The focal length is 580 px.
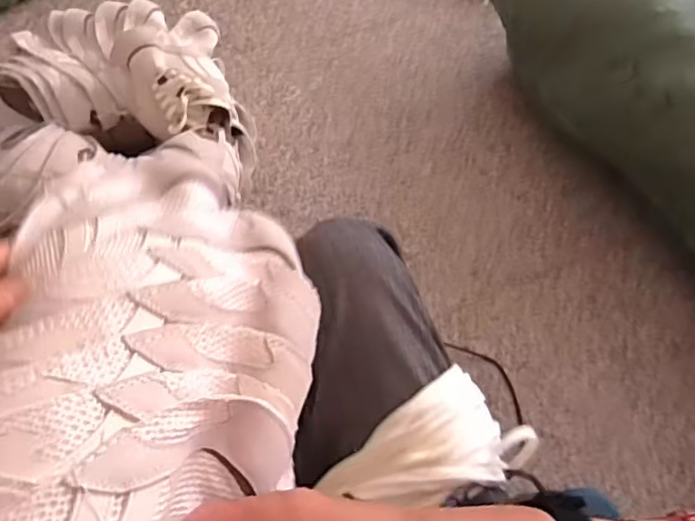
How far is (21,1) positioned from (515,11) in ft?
3.34

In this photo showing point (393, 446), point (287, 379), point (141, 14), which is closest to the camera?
point (287, 379)

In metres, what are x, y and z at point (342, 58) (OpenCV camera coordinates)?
(-0.013, -0.425, 1.176)

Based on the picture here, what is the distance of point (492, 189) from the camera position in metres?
1.09

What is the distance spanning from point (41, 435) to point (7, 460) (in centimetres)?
1.4

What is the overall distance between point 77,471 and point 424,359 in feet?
1.01

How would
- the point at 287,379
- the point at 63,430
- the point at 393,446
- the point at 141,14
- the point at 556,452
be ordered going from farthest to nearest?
the point at 556,452, the point at 141,14, the point at 393,446, the point at 287,379, the point at 63,430

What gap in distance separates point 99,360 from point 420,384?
0.28 metres

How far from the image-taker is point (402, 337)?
48.8cm

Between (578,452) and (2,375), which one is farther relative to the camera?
(578,452)

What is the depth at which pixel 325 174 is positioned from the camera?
1.07m

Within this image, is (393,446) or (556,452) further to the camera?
(556,452)

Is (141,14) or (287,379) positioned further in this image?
(141,14)

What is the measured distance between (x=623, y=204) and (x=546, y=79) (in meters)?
0.26

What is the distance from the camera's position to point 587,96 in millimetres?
1000

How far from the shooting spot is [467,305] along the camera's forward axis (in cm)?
100.4

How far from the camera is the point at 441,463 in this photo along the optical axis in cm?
45.2

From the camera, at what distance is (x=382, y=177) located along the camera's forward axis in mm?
1071

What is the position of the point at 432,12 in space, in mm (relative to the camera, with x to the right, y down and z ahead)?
(188, -556, 1251)

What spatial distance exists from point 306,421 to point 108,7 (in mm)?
710

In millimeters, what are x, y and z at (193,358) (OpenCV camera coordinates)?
(-79, 48, 299)

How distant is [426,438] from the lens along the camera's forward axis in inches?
18.19

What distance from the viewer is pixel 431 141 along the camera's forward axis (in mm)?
1115
